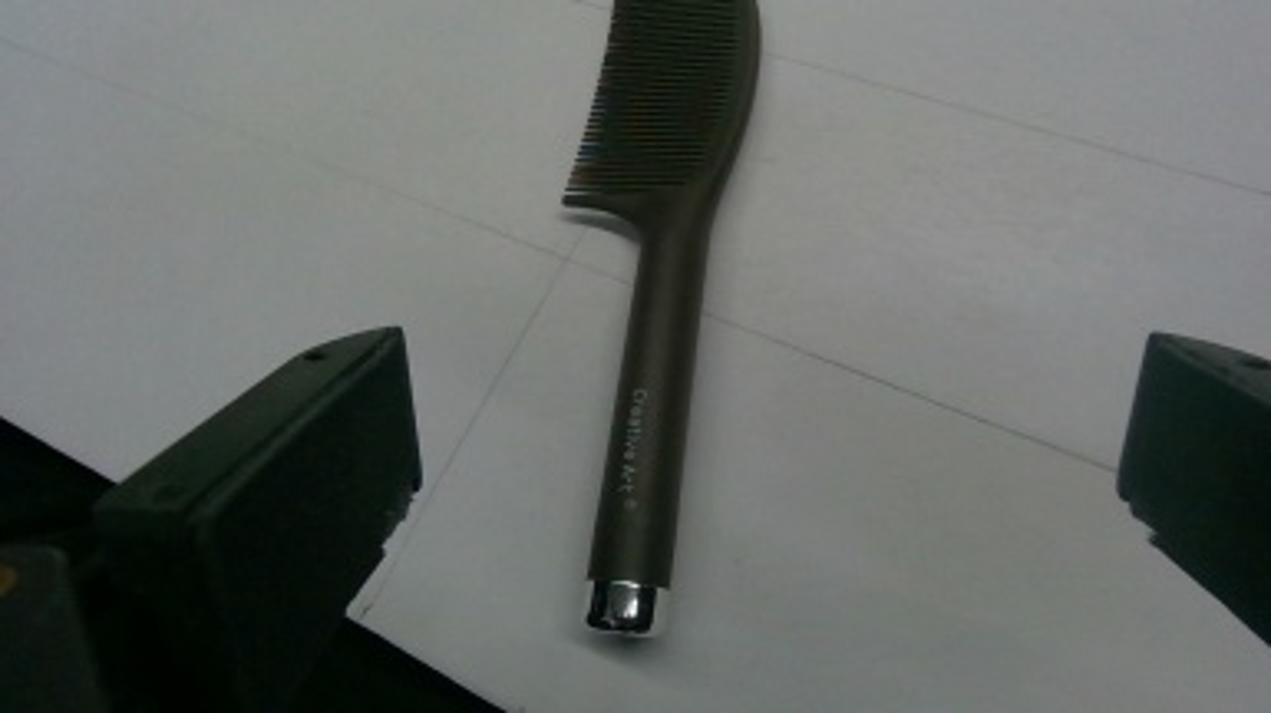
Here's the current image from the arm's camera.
Next: overall length of the handle. I need it in inches. Roughly is fine.
4 inches.
What distance separates the dark comb at pixel (x=671, y=100) from the camera? I need it in inches. Roughly is fine.
9 inches.
At what distance from the camera does the handle appear? I need it in inches. Roughly is fine.
6 inches.
